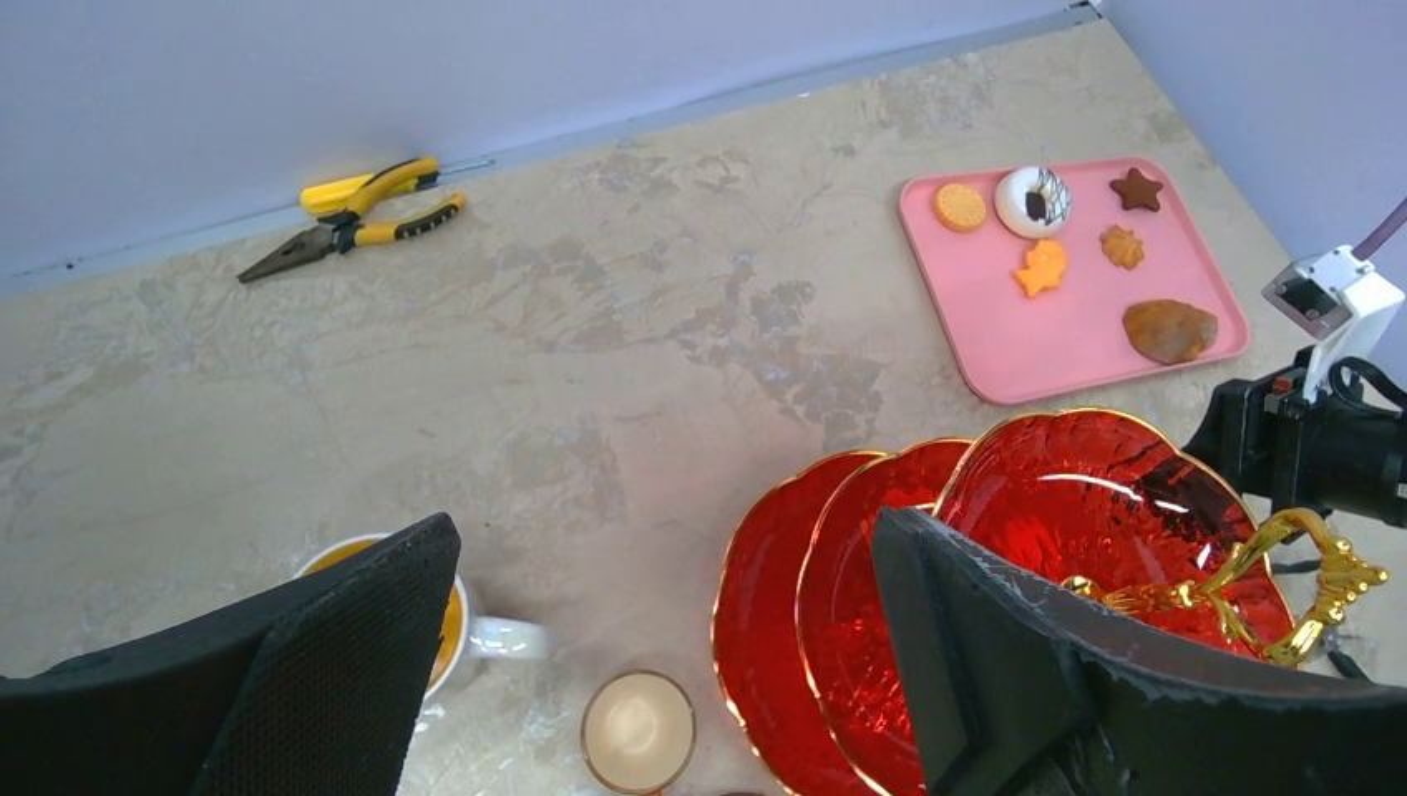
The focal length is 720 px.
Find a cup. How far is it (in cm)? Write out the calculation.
Location: (637, 722)
Edge pixels: (581, 732), (696, 732)
Apparent size = 696 - 581 = 115 px
True size ≈ 6.5 cm
Distance from the camera = focal length × true size / apparent size = 720 × 6.5 / 115 = 40.7 cm
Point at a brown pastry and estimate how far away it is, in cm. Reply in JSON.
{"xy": [1170, 330], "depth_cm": 61.7}
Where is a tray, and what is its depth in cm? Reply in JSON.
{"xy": [1042, 347], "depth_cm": 61.1}
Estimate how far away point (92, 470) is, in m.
0.436
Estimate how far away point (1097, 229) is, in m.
0.671
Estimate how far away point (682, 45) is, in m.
0.587
